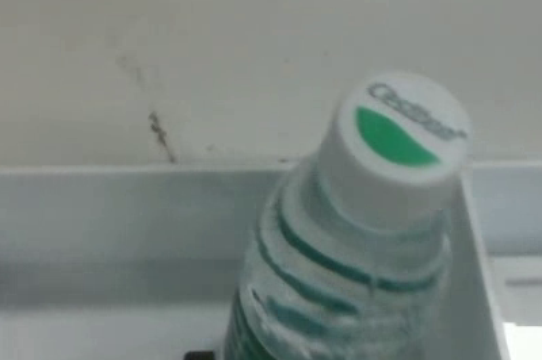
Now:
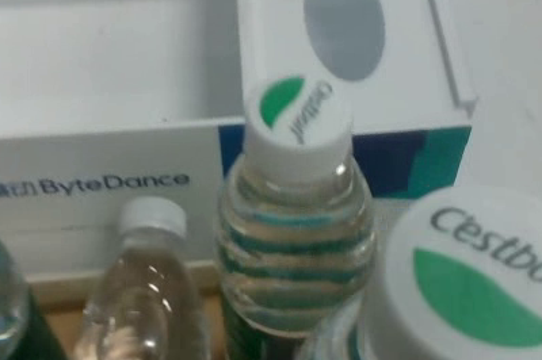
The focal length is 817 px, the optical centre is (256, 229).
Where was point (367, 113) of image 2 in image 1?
out of view
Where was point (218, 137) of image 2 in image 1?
out of view
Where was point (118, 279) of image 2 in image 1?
out of view
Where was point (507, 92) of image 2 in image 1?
out of view
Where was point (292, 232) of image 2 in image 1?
out of view
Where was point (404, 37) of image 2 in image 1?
out of view
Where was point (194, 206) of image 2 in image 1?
out of view
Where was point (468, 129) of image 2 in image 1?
out of view
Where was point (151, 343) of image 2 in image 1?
out of view
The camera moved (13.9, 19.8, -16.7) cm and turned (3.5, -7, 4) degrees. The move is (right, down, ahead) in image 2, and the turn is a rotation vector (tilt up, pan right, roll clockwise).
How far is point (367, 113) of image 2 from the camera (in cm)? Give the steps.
In image 1: out of view, so can't triangulate
Depth ~ 38.3 cm
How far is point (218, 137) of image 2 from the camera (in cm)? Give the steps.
In image 1: out of view, so can't triangulate
Depth ~ 37.0 cm
